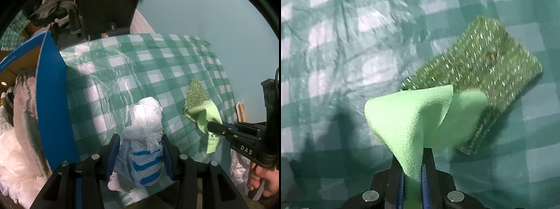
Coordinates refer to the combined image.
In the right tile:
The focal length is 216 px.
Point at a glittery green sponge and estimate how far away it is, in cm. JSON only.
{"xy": [482, 71], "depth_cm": 16.6}
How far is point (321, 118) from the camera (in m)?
0.211
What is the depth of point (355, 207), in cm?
6.7
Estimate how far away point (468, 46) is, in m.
0.170
